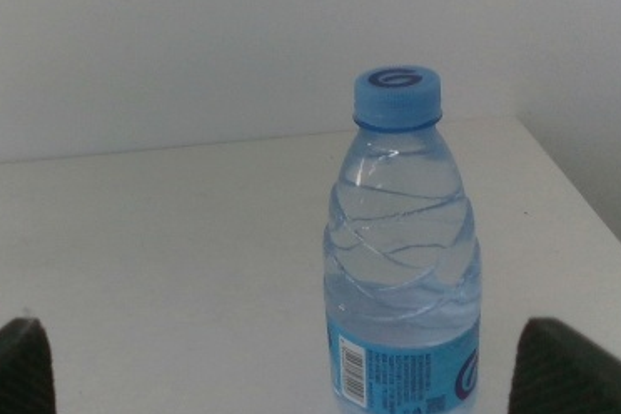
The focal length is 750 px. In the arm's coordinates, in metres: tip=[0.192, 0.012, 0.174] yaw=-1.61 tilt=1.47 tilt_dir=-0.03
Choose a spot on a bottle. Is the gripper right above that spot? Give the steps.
Bottle: at (404, 266)
Where the gripper would land: below the image
Error right in the image ~ 0.047 m
Error up in the image ~ 0.143 m
Image right, in the arm's axes = (cos(yaw), sin(yaw)) = (cos(-1.61), sin(-1.61)) = (-0.039, -0.999)
Image up, in the arm's axes = (-sin(yaw), cos(yaw)) = (0.999, -0.039)
Move = error right * image right + error up * image up = 0.047 * (-0.039, -0.999) + 0.143 * (0.999, -0.039) = (0.141, -0.053) m
New position = tip + move = (0.192, 0.012) + (0.141, -0.053) = (0.333, -0.041) m
Length of the move = sqrt(0.141**2 + (-0.053)**2) = 0.151 m
Lined up (within 0.02 m)? 0.151 >= 0.02, so no
